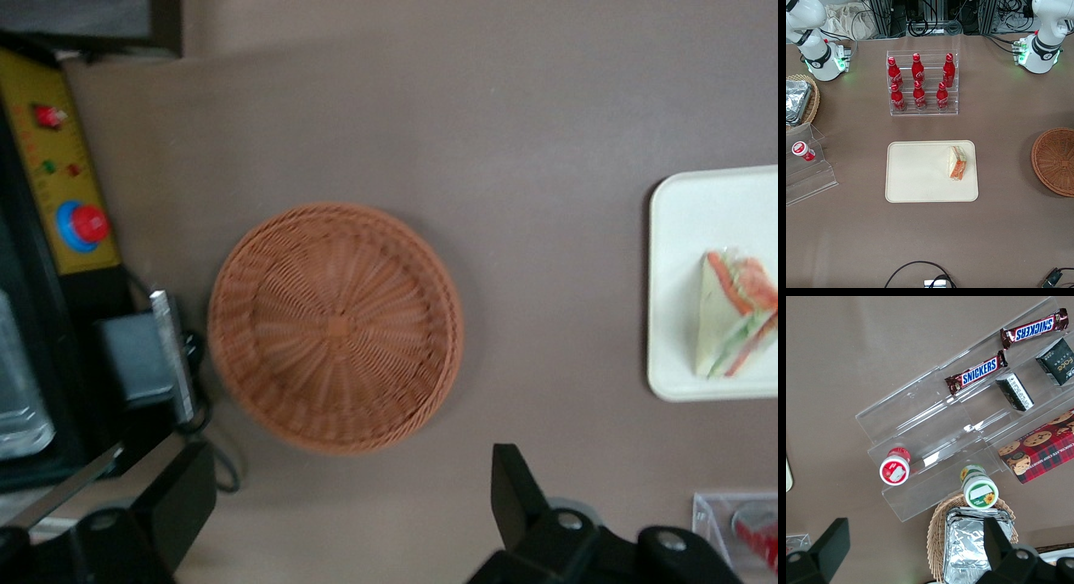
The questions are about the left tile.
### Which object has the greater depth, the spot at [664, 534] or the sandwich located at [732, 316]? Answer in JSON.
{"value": "sandwich located at [732, 316]"}

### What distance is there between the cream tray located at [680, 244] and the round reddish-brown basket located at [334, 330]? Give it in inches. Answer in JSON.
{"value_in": 16.4}

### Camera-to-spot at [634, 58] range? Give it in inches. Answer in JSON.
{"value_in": 20.0}

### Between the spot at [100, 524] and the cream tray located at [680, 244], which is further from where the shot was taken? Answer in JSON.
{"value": "cream tray located at [680, 244]"}

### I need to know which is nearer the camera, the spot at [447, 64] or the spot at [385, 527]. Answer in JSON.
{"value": "spot at [447, 64]"}

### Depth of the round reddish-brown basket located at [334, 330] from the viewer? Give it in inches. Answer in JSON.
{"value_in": 22.7}

